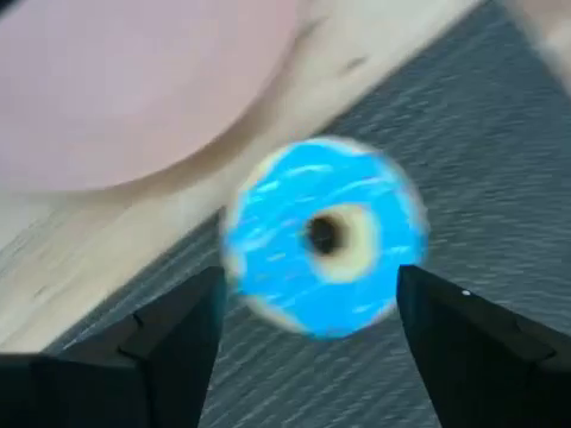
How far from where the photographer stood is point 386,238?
154mm

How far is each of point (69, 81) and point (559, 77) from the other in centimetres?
23.2

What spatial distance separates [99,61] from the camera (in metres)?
0.170

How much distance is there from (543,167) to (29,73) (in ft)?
0.799

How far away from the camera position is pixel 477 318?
2.86 inches

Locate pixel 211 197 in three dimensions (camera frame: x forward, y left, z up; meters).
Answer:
(0.179, 0.035, 0.007)

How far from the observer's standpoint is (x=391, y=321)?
0.185m

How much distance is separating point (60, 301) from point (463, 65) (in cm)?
22.1

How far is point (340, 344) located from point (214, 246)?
7.6 cm

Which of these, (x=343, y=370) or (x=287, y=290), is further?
(x=343, y=370)

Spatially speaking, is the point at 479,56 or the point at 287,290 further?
the point at 479,56

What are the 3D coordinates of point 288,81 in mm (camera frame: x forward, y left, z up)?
(181, -1, 62)

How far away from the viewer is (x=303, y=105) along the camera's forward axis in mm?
182

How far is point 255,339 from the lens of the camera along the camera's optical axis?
0.180m

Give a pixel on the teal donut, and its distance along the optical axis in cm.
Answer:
[324,239], 15.9 cm

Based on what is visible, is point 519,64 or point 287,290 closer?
point 287,290

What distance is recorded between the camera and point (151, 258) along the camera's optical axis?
177mm

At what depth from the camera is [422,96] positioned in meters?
0.186
